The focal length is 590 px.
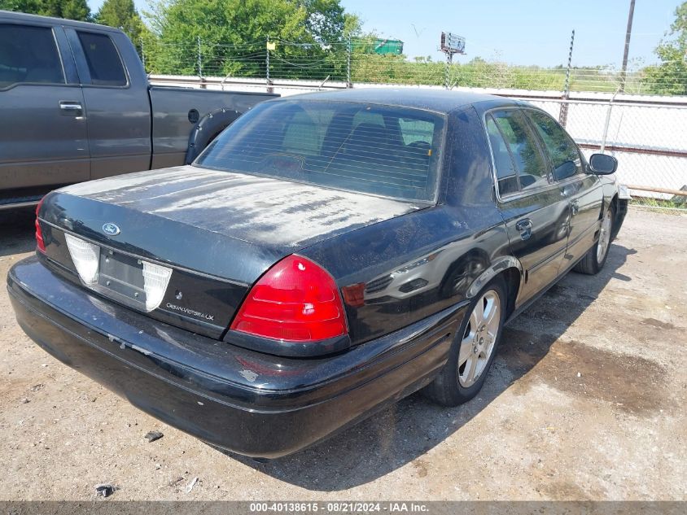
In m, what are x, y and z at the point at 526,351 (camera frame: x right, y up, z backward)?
(1.21, -0.62, -3.92)

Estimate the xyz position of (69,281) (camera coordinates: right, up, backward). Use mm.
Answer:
(-1246, -107, -2687)

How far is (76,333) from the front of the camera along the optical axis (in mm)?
2460

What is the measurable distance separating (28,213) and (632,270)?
6.41 metres

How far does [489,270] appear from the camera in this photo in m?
2.95

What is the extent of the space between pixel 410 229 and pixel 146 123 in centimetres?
416

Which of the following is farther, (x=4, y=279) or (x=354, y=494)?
(x=4, y=279)

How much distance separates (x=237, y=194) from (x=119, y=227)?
0.55 metres

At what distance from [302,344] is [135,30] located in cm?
4979

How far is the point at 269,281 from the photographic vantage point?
6.82ft

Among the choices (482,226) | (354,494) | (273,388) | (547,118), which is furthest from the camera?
(547,118)

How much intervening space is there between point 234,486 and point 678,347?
3.28 meters

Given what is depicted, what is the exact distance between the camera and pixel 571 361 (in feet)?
12.5

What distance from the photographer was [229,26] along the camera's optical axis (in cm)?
2787

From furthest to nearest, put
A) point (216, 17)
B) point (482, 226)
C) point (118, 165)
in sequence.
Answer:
point (216, 17)
point (118, 165)
point (482, 226)

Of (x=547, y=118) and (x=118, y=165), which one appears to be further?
(x=118, y=165)

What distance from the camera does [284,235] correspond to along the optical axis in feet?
7.23

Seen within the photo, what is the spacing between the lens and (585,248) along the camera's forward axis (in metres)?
4.84

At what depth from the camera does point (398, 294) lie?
2361mm

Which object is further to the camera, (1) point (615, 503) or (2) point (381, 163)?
(2) point (381, 163)

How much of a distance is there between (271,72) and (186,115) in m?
18.6

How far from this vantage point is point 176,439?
2.75 m

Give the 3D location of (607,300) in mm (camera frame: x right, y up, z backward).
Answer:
(2250, -367, -5033)
